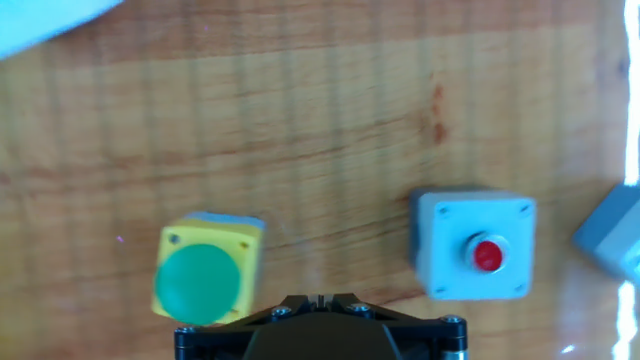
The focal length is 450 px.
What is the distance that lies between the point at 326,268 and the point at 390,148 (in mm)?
126

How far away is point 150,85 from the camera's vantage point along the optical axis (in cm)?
39.4

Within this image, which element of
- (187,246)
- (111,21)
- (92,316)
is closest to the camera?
(187,246)

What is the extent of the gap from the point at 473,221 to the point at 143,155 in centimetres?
28.4

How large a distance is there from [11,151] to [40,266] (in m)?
0.106

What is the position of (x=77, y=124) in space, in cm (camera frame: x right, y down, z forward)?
(-21.5, -5.4, 39.6)

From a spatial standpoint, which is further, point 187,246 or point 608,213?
point 608,213

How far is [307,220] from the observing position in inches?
16.39

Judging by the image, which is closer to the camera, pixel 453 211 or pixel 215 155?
pixel 453 211

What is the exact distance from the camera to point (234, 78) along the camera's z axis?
15.60 inches

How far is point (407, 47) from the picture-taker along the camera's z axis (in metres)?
0.399

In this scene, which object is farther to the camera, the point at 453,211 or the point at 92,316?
the point at 92,316

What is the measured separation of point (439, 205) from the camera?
13.19 inches

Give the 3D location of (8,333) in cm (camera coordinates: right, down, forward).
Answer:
(-29.4, 13.7, 41.8)

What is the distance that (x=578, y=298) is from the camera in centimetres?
43.8

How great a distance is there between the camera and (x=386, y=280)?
0.427m

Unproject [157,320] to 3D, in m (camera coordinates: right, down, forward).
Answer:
(-0.155, 0.125, 0.423)

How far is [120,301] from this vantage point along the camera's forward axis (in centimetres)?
41.9

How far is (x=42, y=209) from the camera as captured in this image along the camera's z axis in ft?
1.326

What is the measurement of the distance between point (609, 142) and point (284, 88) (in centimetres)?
30.3

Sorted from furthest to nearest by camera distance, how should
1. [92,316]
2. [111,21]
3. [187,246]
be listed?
[92,316] > [111,21] > [187,246]

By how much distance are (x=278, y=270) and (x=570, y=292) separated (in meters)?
0.281

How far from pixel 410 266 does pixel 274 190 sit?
14.6 centimetres
